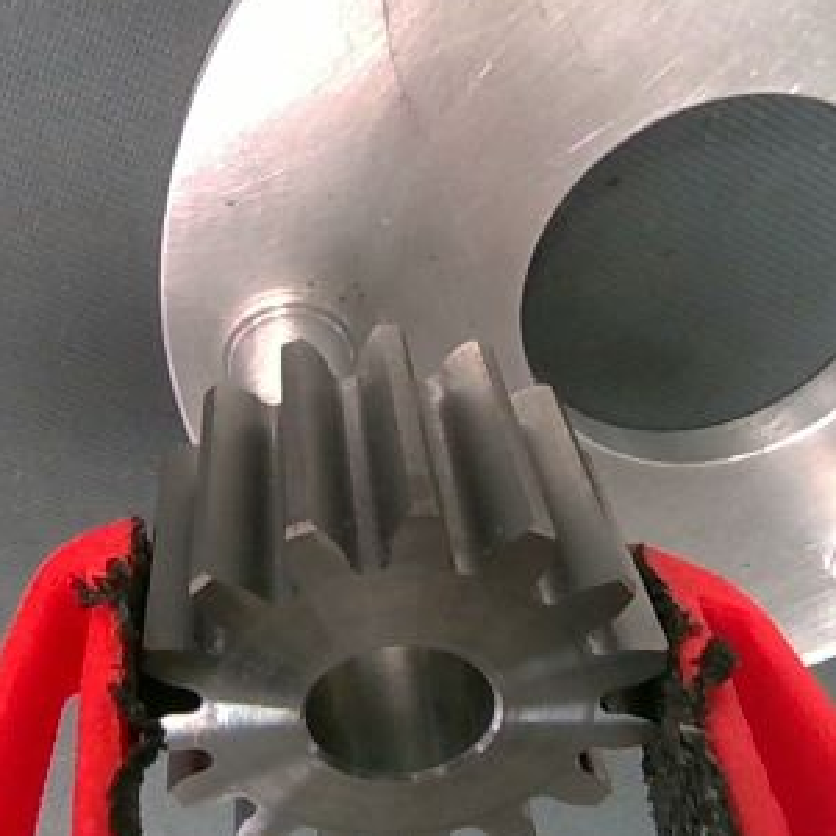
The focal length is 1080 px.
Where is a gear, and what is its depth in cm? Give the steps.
Pixel: (401, 604)
Edges: (146, 646), (626, 553)
Span in pixels = sqrt((626 - 146)^2 + (646 - 553)^2) = 489 px
Real span ≈ 3.6 cm
Distance = focal length * real span / span in pixels = 1080 * 3.6 / 489 = 8.0 cm
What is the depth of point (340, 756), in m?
0.09
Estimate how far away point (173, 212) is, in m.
0.13
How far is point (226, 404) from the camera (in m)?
0.09
